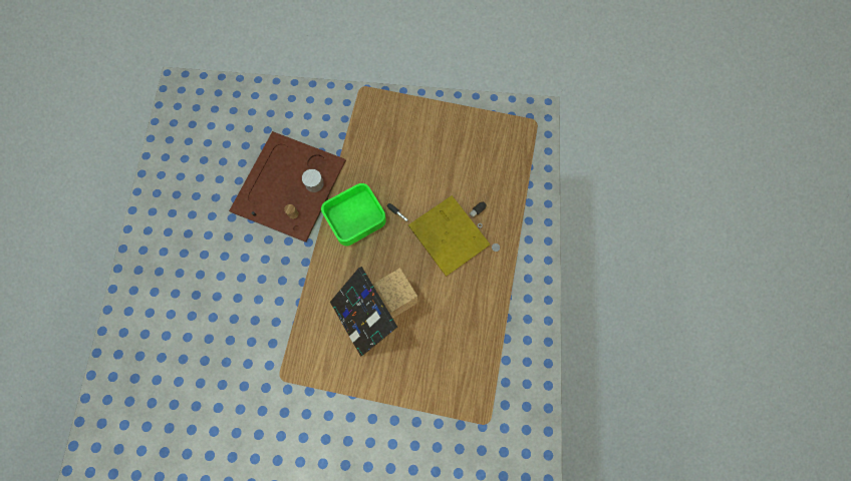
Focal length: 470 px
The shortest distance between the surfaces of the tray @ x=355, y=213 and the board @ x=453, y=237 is 4.9 cm.
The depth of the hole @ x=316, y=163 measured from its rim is 0.7 cm.
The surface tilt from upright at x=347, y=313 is 33 degrees.
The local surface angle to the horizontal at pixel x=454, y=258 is 0 degrees.
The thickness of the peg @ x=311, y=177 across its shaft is 4.0 cm.
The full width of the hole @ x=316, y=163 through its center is 4.1 cm.
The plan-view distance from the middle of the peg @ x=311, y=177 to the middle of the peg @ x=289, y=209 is 8.1 cm.
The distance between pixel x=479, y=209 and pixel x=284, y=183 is 42.8 cm.
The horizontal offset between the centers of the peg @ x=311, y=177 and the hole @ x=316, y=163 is 4.9 cm.
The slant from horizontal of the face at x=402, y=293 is 0 degrees.
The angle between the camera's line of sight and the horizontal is 75 degrees.
